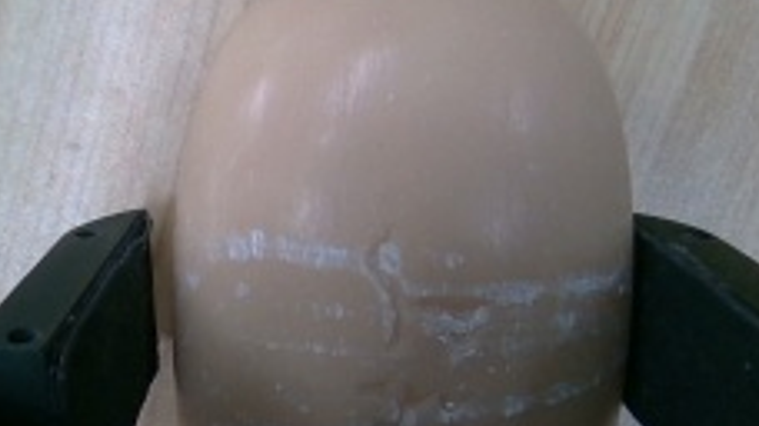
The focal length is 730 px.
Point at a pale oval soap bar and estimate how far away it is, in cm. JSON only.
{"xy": [401, 201], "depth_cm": 7.0}
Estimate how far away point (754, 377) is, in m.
0.068
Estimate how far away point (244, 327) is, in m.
0.073
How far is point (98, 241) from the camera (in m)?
0.085
